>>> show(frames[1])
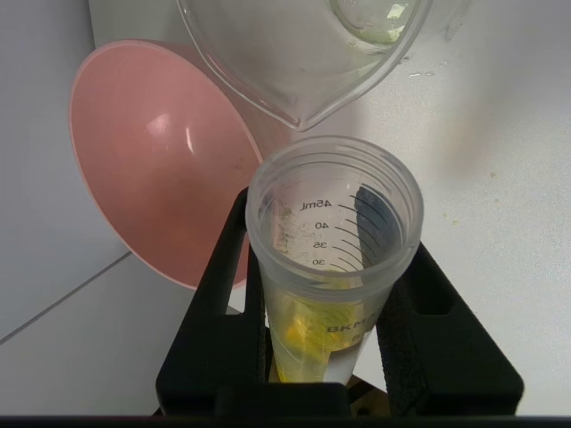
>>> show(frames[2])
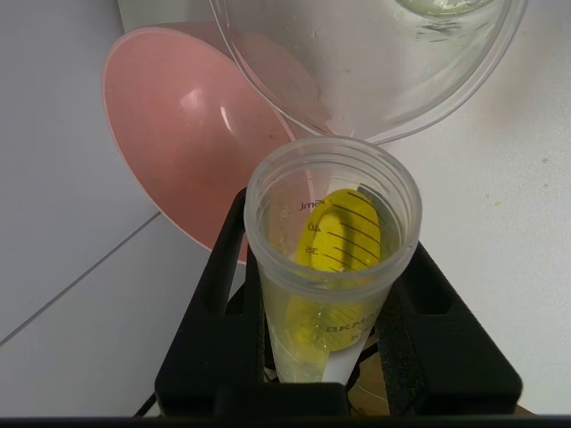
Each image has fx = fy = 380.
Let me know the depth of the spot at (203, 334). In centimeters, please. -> roughly 7.4 centimeters
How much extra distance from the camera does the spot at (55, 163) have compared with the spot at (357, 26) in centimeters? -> roughly 9.0 centimeters
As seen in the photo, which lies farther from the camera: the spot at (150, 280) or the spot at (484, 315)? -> the spot at (150, 280)
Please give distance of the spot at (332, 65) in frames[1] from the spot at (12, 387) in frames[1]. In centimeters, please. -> roughly 36.8 centimeters
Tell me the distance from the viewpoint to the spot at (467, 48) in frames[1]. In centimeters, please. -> roughly 17.8 centimeters
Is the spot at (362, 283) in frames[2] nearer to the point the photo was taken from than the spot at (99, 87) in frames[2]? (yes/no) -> yes
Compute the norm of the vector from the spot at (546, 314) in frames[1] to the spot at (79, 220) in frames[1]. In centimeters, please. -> roughly 35.8 centimeters
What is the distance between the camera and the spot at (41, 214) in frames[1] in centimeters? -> roughly 30.1 centimeters
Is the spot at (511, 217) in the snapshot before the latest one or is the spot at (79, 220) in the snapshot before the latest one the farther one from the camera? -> the spot at (79, 220) in the snapshot before the latest one
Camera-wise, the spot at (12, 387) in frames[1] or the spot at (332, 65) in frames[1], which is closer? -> the spot at (332, 65) in frames[1]
